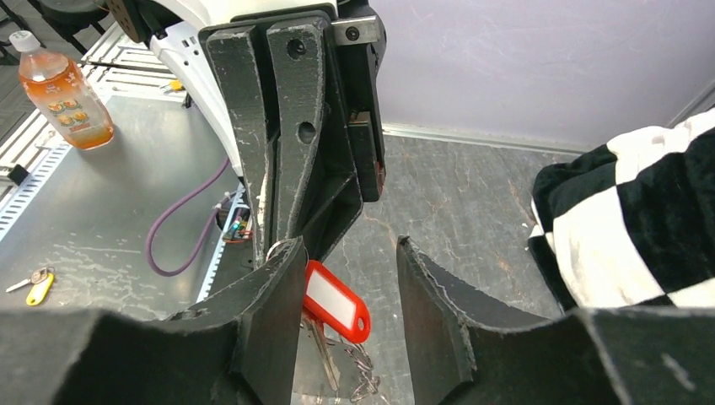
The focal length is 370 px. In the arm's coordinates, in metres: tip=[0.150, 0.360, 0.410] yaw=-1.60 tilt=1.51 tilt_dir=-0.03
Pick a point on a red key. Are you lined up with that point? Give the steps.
Red key: at (335, 305)
Spot straight below the gripper: (333, 394)
Gap right in the picture ≈ -0.006 m
Gap up in the picture ≈ -0.016 m (as if seen from straight overhead; perspective puts the point's pixel above the landing spot)
Picture right, in the arm's axes = (cos(yaw), sin(yaw)) = (cos(-1.60), sin(-1.60)) = (-0.029, -1.000)
Picture up, in the arm's axes = (-sin(yaw), cos(yaw)) = (1.000, -0.029)
Move = gap right × picture right + gap up × picture up = -0.006 × (-0.029, -1.000) + (-0.016) × (1.000, -0.029) = (-0.016, 0.006) m
New position = tip + move = (0.150, 0.360) + (-0.016, 0.006) = (0.134, 0.366) m
Distance to move = √((-0.016)² + 0.006²) = 0.017 m
Lined up (within 0.02 m)? 0.017 < 0.02, so yes
